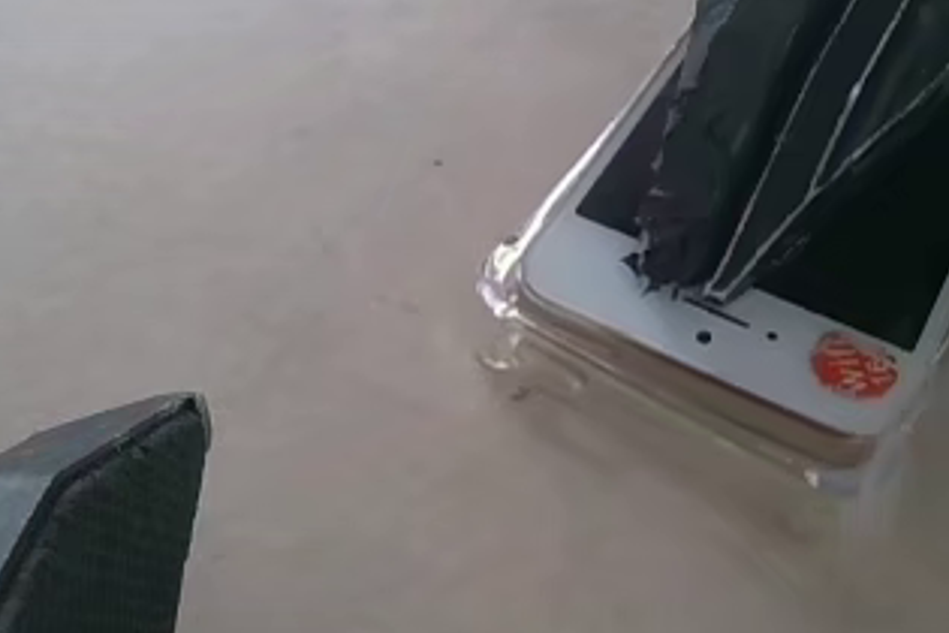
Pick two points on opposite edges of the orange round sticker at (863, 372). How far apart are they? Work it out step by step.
Physical size ≈ 1.1 cm
Edge pixels: (812, 350), (892, 385)
Size in pixels = √((892 − 812)² + (385 − 350)²) = 87 px
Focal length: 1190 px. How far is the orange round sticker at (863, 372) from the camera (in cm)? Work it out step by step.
Depth = focal length × physical size / size in pixels = 1190 × 1.1 / 87 = 15.0 cm
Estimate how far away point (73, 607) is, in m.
0.073
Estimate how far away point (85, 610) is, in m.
0.075
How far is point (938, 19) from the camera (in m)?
0.149
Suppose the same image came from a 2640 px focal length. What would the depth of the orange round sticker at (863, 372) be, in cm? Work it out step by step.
Depth = focal length × physical size / size in pixels = 2640 × 1.1 / 87 = 33.4 cm
